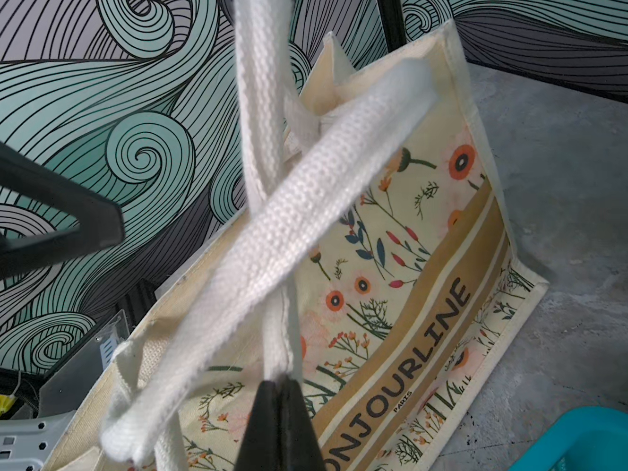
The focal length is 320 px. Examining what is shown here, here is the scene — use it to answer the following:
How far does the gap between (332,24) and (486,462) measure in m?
0.658

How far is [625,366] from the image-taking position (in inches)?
13.52

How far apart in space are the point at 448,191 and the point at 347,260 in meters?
0.091

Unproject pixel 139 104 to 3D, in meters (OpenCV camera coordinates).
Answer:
(-0.281, -0.197, 0.472)

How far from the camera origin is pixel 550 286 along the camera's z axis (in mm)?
394

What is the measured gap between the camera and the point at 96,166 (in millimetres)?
480

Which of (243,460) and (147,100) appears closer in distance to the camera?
(243,460)

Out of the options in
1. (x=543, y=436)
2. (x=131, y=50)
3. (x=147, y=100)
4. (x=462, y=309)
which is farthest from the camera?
(x=147, y=100)

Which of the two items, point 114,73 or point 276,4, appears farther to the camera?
point 114,73

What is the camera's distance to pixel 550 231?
418 mm

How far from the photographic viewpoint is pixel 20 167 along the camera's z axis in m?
0.096

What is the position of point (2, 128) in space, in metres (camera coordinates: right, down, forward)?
(-0.429, -0.137, 0.381)

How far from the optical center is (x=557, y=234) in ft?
1.363

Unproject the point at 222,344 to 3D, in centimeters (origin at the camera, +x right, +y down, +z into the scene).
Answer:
(-2.5, 2.8, 8.6)

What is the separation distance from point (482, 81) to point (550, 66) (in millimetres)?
89

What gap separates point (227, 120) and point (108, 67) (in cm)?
21.2

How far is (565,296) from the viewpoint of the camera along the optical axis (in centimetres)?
38.4

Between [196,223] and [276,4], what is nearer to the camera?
[276,4]

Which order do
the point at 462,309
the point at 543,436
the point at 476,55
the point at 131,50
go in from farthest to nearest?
the point at 476,55, the point at 131,50, the point at 462,309, the point at 543,436

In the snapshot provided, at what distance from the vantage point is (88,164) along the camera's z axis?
0.470 m

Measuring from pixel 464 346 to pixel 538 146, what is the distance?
285 mm

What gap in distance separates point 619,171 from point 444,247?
0.318 meters

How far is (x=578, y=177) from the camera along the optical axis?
0.435 meters
